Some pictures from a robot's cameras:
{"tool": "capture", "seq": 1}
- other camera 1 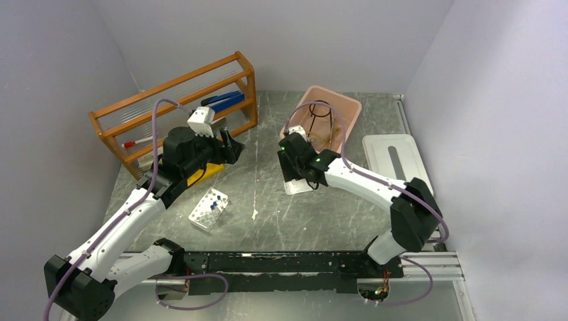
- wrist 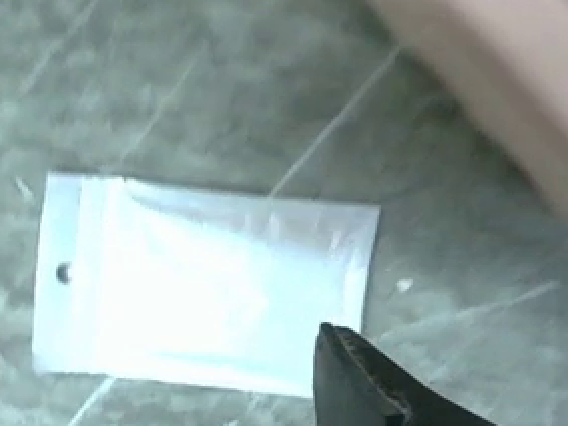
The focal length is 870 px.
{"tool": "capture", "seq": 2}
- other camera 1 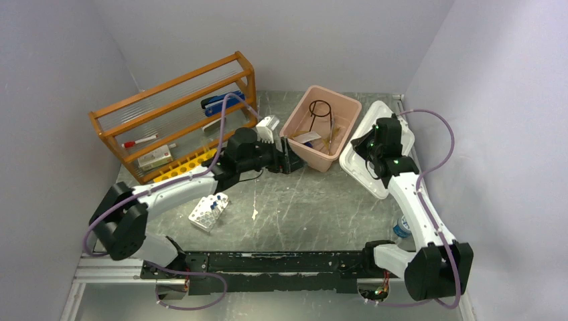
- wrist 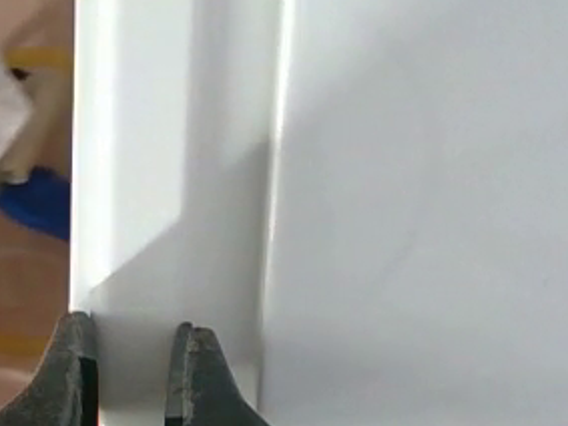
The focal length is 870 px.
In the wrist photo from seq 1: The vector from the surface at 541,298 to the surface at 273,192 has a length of 88mm.
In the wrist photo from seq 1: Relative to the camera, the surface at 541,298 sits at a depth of 274mm.
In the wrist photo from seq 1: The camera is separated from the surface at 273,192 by 259mm.
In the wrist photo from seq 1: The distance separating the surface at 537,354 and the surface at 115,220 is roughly 136mm.
